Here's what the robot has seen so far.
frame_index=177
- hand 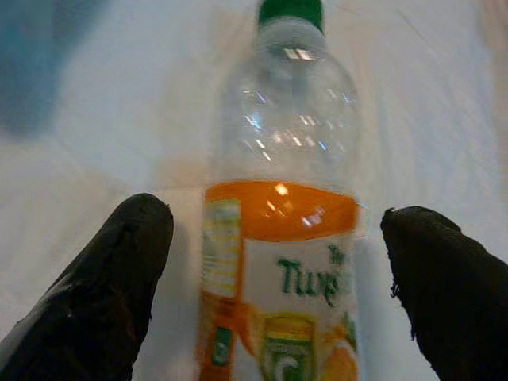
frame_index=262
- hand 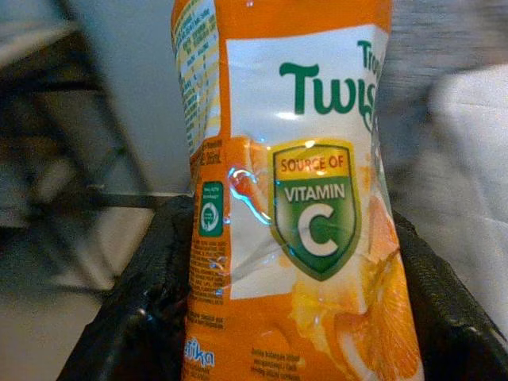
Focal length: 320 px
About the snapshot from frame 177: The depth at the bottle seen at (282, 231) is 3.5 inches.
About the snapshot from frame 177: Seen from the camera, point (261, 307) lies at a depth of 3.4 inches.
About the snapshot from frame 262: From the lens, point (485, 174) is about 13.5 inches away.
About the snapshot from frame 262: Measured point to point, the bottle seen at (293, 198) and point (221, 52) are 1.3 inches apart.
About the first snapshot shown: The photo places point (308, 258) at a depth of 3.5 inches.
